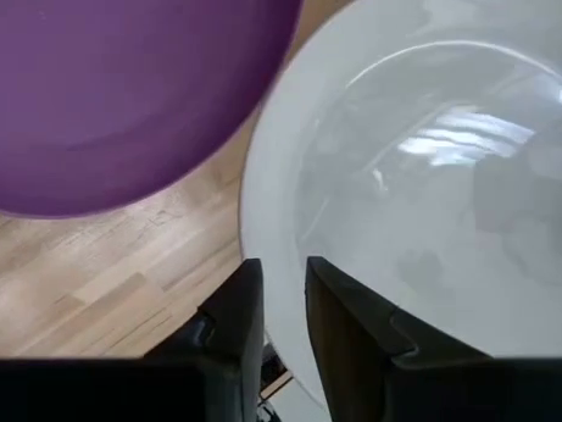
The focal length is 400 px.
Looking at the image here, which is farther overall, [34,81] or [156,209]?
[156,209]

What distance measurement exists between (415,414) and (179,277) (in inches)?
16.09

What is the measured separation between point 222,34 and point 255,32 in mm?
21

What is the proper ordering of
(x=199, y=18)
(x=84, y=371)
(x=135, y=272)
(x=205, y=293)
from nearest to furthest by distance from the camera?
1. (x=84, y=371)
2. (x=199, y=18)
3. (x=135, y=272)
4. (x=205, y=293)

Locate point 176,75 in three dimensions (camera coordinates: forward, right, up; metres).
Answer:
(0.217, -0.059, 0.076)

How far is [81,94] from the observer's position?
0.592ft

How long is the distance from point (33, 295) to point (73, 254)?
0.153 ft

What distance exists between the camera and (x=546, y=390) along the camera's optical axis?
36 millimetres

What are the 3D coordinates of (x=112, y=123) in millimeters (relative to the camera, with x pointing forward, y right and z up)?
(210, -93, 48)

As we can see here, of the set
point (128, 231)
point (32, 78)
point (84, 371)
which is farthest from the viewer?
point (128, 231)

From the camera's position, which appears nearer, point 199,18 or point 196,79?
point 199,18

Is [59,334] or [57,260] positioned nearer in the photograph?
[57,260]

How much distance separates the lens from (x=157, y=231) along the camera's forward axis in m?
0.332

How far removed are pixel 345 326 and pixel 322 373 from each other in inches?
0.87

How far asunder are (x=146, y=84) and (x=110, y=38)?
1.52 inches

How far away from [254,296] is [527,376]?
5.2 cm

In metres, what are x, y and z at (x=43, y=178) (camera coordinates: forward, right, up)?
(0.188, -0.121, 0.016)

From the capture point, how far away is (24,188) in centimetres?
17.9

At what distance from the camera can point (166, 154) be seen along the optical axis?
246 mm

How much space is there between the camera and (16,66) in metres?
0.149

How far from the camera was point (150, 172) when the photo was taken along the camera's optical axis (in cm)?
24.1

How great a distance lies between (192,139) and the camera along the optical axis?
0.251 metres

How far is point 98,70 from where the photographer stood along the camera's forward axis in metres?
0.178
